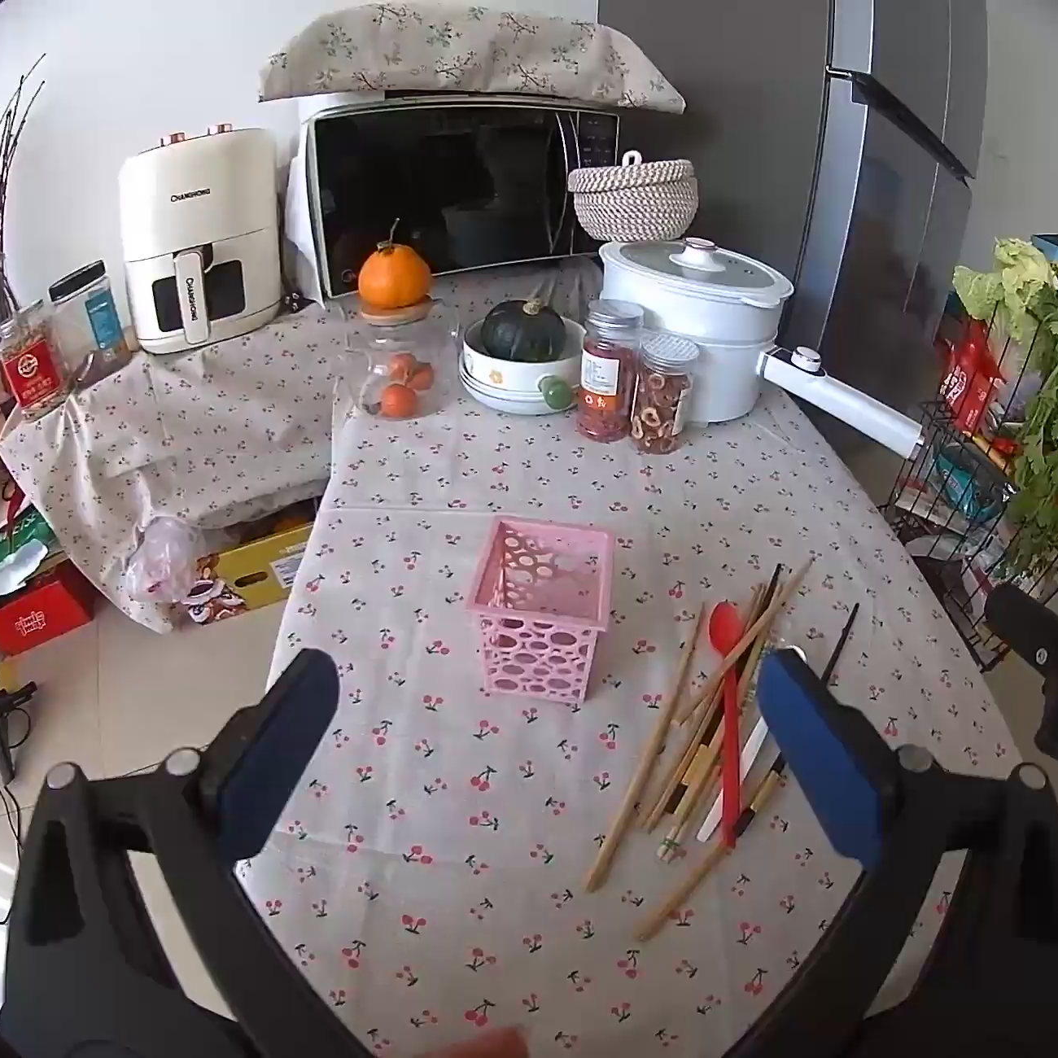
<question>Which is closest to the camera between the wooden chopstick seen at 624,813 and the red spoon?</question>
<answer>The wooden chopstick is in front.</answer>
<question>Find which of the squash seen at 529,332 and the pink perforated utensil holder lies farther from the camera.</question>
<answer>The squash.</answer>
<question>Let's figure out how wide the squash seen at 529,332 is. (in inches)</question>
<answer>3.9 in</answer>
